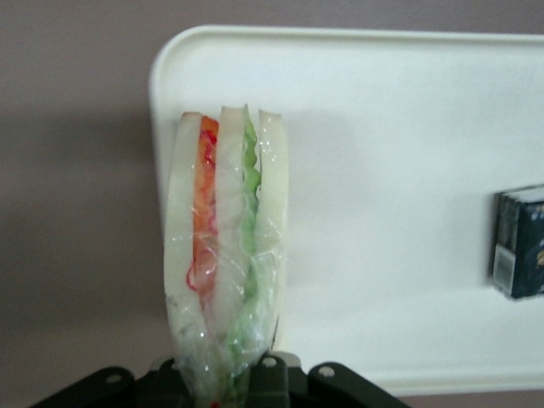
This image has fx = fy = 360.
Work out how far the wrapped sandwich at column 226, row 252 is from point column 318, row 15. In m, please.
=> Roughly 0.155 m
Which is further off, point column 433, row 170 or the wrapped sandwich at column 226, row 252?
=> Point column 433, row 170
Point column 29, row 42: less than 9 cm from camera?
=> No
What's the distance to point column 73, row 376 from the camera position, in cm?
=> Roughly 28.2 cm
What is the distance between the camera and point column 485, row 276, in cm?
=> Roughly 26.4 cm
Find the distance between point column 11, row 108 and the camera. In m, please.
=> Roughly 0.216 m
